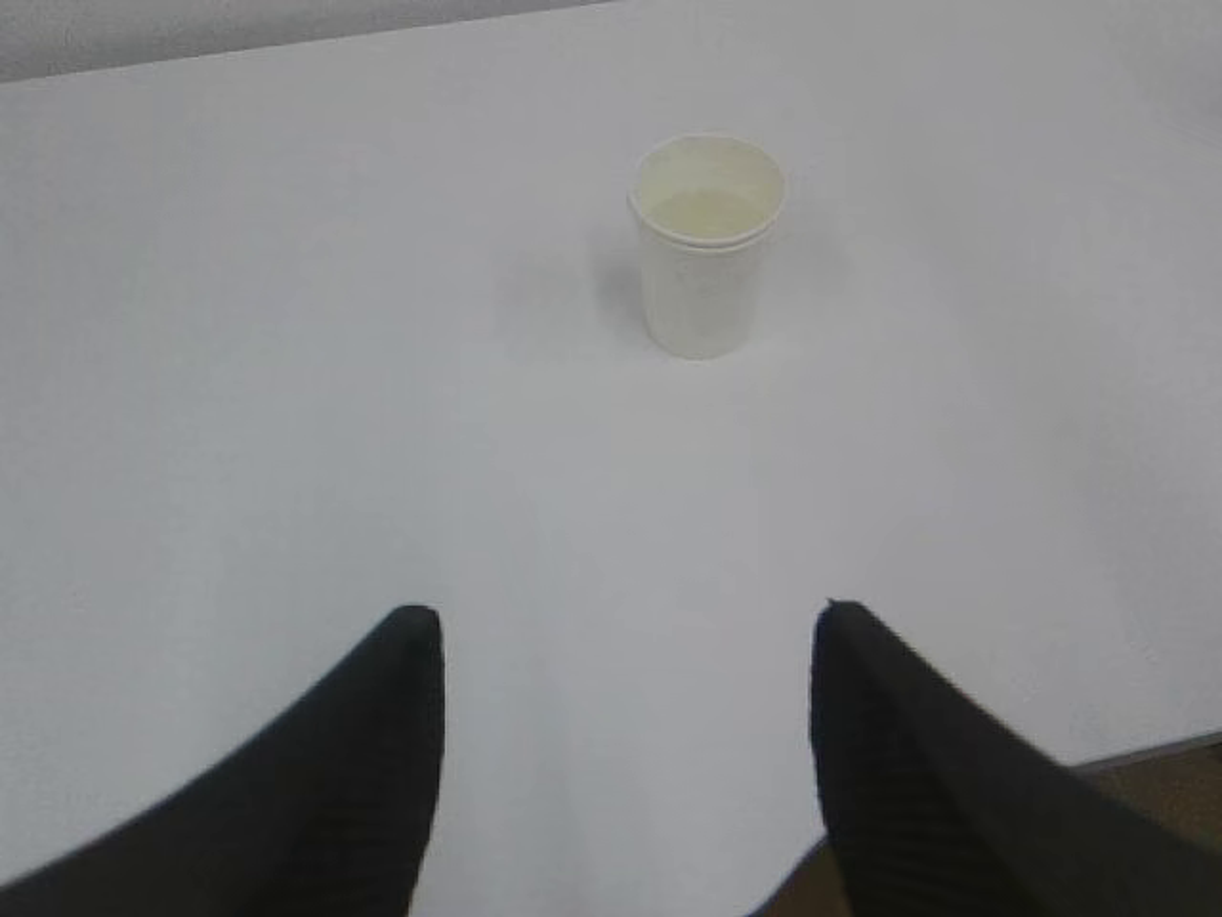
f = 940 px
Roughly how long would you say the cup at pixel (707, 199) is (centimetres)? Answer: I make the cup at pixel (707, 199) about 10.3 centimetres.
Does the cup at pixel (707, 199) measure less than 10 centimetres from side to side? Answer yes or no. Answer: yes
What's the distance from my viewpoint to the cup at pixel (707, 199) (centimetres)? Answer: The cup at pixel (707, 199) sits about 44.5 centimetres away.
